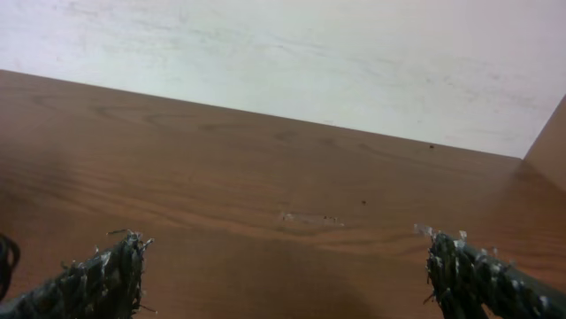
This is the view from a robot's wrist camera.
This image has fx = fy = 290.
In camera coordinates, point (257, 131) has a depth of five hundred thirty-six millimetres.
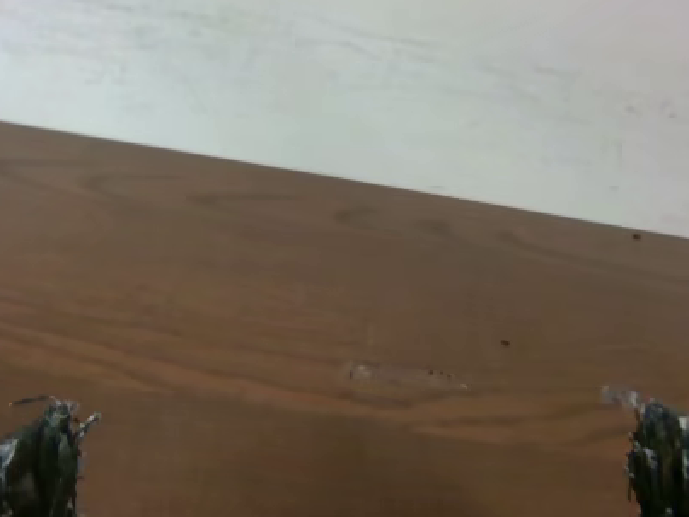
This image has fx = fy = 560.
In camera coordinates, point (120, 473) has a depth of two hundred sixty-seven millimetres.
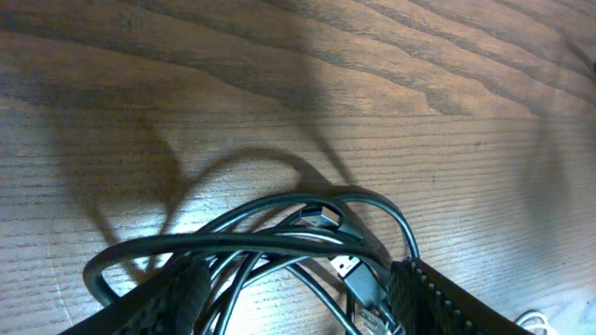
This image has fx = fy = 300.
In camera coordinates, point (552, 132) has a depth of two hundred fourteen millimetres.
